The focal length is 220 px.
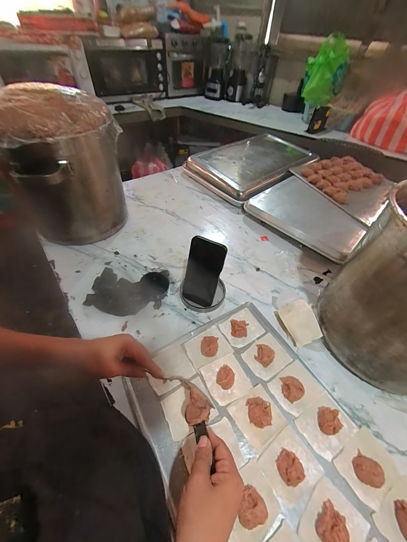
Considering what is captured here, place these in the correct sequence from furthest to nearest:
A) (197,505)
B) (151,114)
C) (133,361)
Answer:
(151,114) > (133,361) > (197,505)

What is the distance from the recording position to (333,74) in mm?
1659

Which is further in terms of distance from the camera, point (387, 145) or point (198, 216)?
point (387, 145)

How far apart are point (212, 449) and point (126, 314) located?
0.326m

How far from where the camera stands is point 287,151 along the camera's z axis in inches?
45.73

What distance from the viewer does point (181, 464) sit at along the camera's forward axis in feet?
1.110

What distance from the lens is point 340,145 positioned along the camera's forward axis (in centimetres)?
112.7

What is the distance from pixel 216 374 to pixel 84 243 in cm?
54.1

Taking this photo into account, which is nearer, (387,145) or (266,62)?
(387,145)

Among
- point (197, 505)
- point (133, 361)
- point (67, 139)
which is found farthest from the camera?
point (67, 139)

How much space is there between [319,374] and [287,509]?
0.222 meters

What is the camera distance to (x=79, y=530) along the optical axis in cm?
15.7

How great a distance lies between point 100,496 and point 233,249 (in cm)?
59.7

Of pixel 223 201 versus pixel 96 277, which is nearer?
pixel 96 277

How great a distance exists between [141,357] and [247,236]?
542mm

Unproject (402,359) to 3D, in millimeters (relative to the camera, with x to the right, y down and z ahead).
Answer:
(326, 144, 352)

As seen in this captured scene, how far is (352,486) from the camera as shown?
333mm

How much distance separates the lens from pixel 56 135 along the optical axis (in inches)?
17.26

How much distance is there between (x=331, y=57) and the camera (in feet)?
5.227

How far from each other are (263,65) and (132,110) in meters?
1.304

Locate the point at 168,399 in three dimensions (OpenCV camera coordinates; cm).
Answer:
(-6.5, 23.8, 39.7)

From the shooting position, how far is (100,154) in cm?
54.3

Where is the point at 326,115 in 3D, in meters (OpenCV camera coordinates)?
(0.945, -1.200, 1.660)
